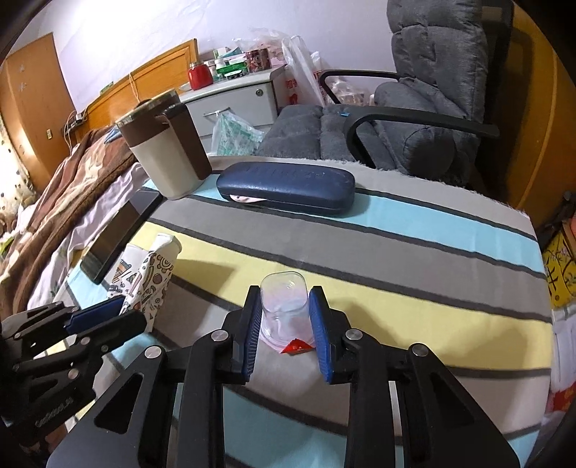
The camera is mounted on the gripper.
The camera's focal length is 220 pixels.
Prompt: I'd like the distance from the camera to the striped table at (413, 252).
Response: 15.7 cm

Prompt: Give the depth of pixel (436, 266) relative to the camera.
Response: 14.3 cm

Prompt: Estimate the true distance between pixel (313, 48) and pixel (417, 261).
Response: 101.0 cm

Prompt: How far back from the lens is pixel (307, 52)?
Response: 69.1 cm

